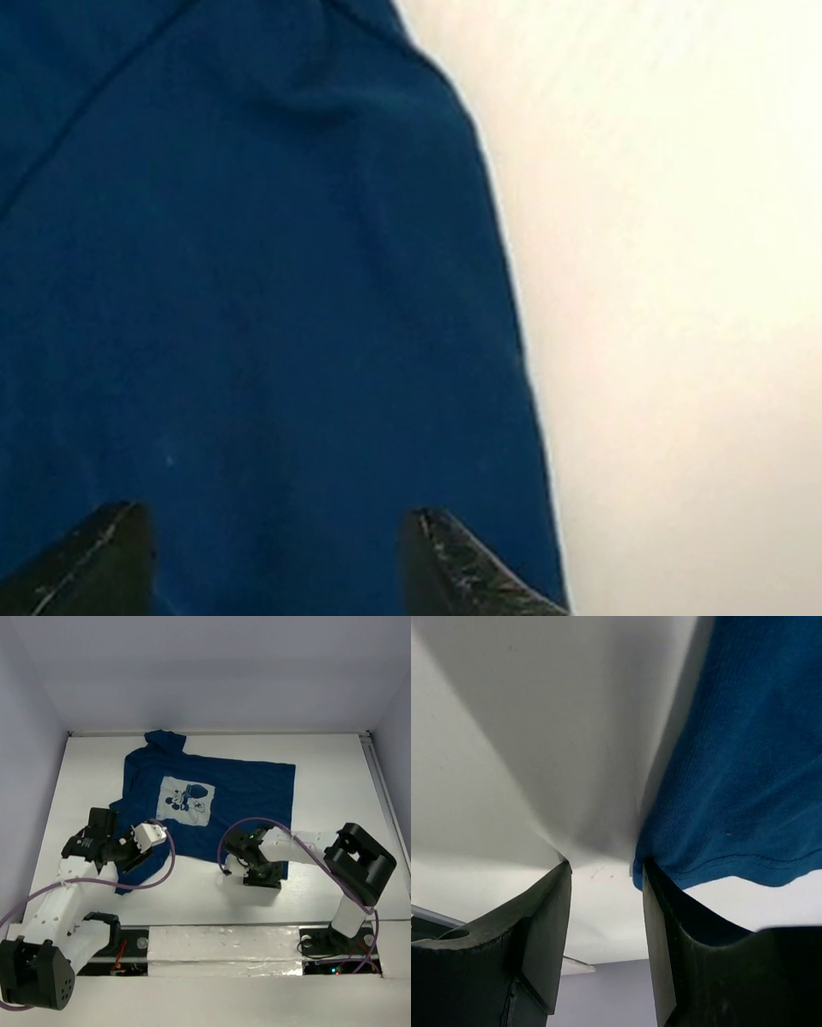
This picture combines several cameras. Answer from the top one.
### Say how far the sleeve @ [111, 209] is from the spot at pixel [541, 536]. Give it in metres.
0.109 m

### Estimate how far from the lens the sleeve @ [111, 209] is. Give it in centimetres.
20.9 cm

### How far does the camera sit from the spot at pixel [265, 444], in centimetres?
21.2 cm

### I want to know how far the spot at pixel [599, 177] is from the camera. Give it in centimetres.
21.4 cm

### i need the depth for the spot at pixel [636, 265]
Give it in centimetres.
21.6 cm

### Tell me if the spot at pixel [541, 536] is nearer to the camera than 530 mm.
yes

